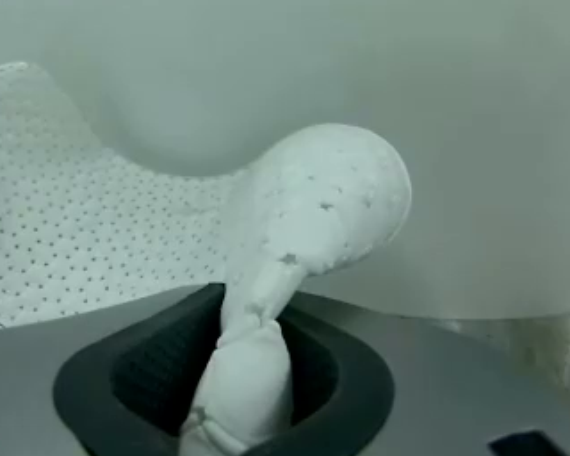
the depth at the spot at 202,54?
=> 26.7 cm
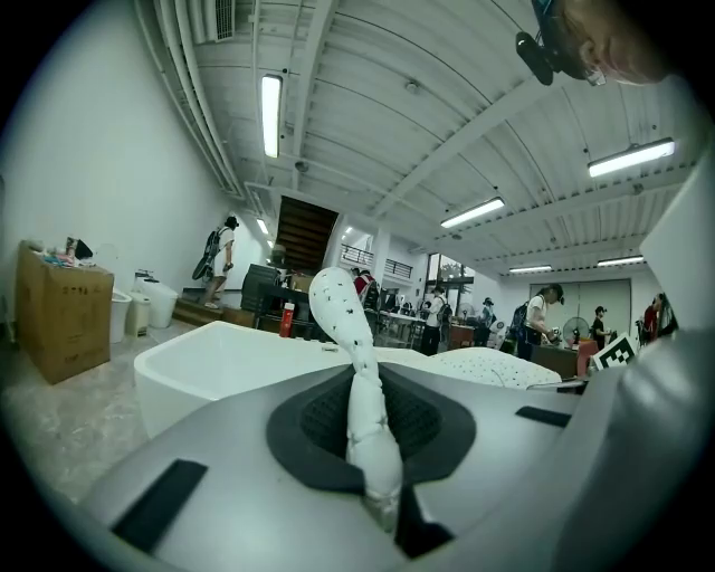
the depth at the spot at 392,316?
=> 326.0 cm
